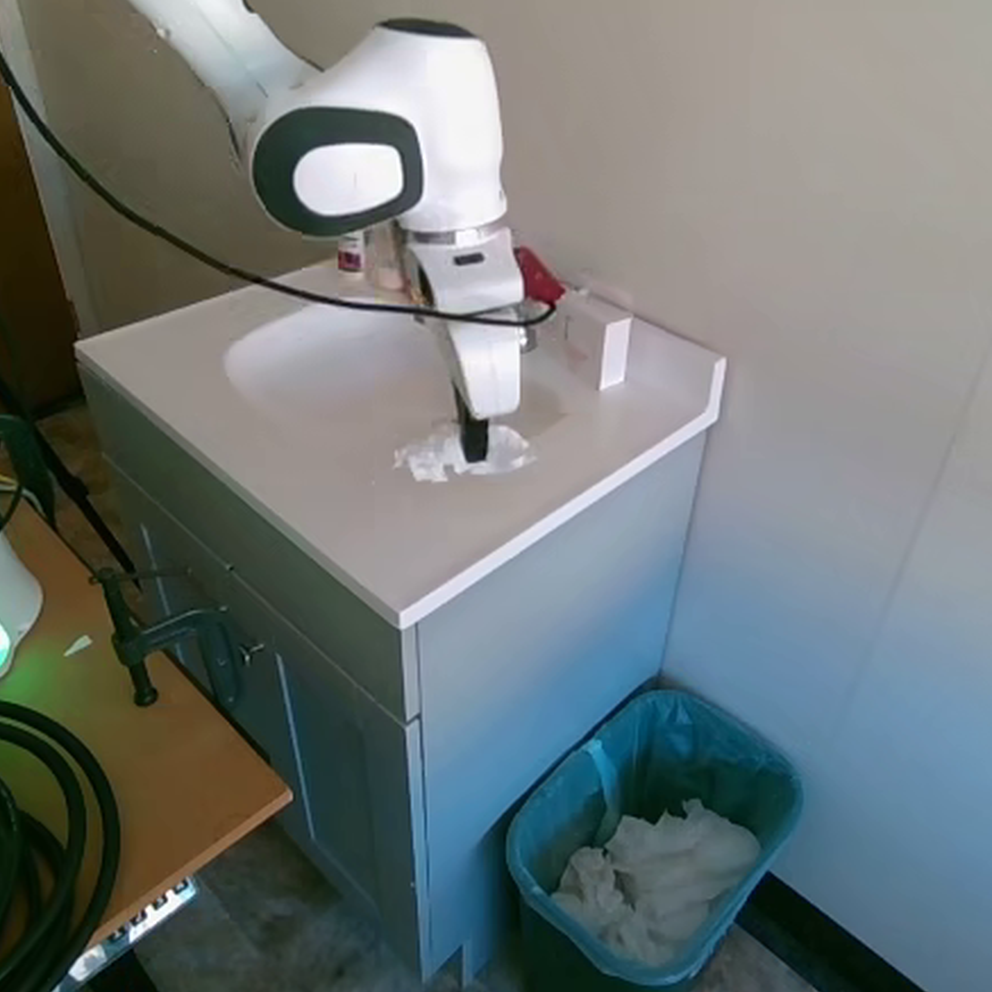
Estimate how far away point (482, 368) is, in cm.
62.8
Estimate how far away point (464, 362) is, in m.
0.623
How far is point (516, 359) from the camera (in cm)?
63.2
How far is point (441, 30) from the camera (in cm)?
57.2
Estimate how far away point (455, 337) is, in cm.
61.7
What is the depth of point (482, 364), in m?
0.627
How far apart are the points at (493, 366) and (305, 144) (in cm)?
19.0
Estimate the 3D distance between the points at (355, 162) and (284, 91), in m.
0.075
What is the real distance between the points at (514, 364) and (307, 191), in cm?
17.9
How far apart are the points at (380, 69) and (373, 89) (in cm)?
1.4
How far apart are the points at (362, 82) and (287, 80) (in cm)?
8.0
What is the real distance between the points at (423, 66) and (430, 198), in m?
0.084
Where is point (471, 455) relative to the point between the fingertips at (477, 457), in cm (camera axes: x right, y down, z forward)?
-0.5, -0.2, -1.3
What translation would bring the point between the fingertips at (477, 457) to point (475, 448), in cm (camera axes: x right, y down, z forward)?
-0.1, -0.8, -1.7
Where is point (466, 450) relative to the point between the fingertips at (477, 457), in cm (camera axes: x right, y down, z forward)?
-0.9, -0.6, -1.8
